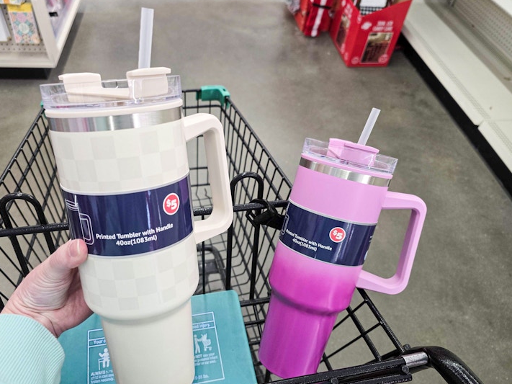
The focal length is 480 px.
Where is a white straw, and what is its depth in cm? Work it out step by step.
Position in the image: (145, 37)
Edges: (144, 68), (147, 9)
Span in the image = √((147 − 144)² + (68 − 9)²) = 59 px
Actual span ≈ 5.4 cm
Distance from the camera = focal length × actual span ÷ span in the image = 480 × 5.4 ÷ 59 = 43.9 cm
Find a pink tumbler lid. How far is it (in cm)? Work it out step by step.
Position in the image: (349, 155)
Edges: (303, 144), (394, 165)
Span in the image = √((394 − 303)² + (165 − 144)²) = 93 px
Actual span ≈ 9.2 cm
Distance from the camera = focal length × actual span ÷ span in the image = 480 × 9.2 ÷ 93 = 47.5 cm
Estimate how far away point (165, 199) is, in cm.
38.1
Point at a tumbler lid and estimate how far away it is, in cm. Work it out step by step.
Position in the image: (113, 90)
Edges: (41, 94), (181, 86)
Span in the image = √((181 − 41)² + (94 − 86)²) = 140 px
Actual span ≈ 11.1 cm
Distance from the camera = focal length × actual span ÷ span in the image = 480 × 11.1 ÷ 140 = 38.1 cm
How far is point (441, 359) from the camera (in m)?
0.423
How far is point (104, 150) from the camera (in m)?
0.357
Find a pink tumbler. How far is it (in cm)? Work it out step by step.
Position in the image: (330, 248)
Edges: (281, 376), (369, 147)
Span in the image = √((369 − 281)² + (376 − 147)²) = 245 px
Actual span ≈ 24.6 cm
Distance from the camera = focal length × actual span ÷ span in the image = 480 × 24.6 ÷ 245 = 48.2 cm
